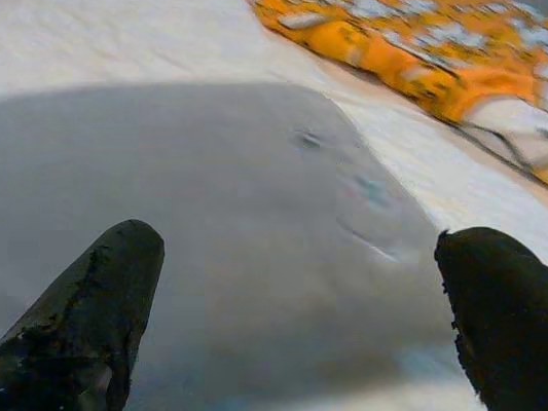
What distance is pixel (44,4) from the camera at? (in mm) ~893mm
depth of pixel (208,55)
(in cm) ~74.9cm
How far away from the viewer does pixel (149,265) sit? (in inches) ~3.5in
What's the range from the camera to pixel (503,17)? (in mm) ~1097mm
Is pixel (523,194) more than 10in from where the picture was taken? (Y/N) Y
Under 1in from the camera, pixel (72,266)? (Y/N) N
